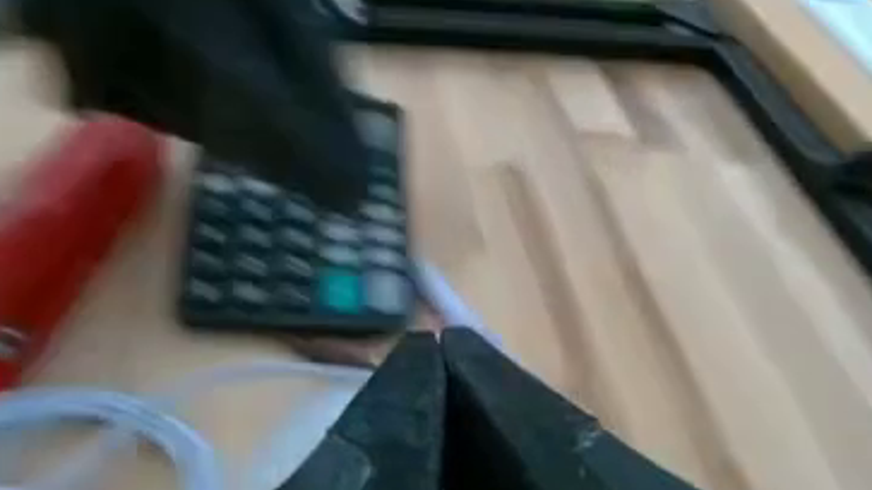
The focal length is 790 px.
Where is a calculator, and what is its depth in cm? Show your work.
Location: (296, 229)
Endpoints: (188, 217), (407, 217)
Size in the image = 407 - 188 = 219 px
Physical size ≈ 11.1 cm
Distance = focal length · physical size / size in the image = 790 · 11.1 / 219 = 40.0 cm
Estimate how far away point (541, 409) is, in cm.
8.0
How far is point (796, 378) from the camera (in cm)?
39.3
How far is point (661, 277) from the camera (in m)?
0.435
